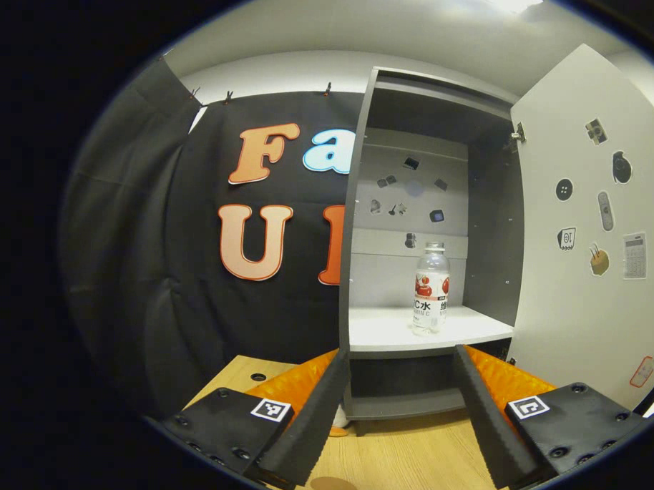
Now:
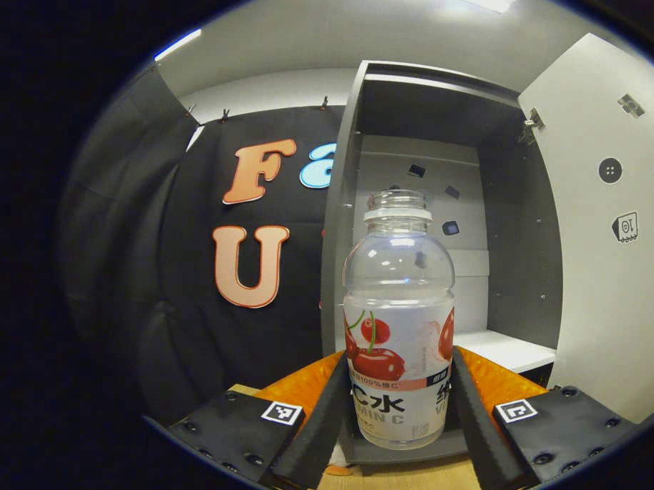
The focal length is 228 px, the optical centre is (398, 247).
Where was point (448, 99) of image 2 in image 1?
[447, 107]
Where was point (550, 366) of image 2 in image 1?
[509, 340]
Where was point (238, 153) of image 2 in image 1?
[242, 135]
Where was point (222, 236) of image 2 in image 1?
[228, 214]
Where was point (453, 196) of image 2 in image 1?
[441, 188]
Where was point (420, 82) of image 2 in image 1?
[424, 93]
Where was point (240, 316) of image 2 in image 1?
[243, 288]
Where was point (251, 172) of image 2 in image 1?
[256, 154]
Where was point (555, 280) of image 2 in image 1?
[517, 269]
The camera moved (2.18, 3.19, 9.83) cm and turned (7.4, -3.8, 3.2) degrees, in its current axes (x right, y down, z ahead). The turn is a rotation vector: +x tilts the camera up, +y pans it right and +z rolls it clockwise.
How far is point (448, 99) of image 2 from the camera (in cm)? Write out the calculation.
Same point in image 1: (447, 107)
Lens distortion: too large to triangulate
Estimated depth ≈ 38.8 cm
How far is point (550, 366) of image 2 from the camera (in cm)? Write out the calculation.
Same point in image 1: (509, 340)
Lens distortion: too large to triangulate
Estimated depth ≈ 27.1 cm
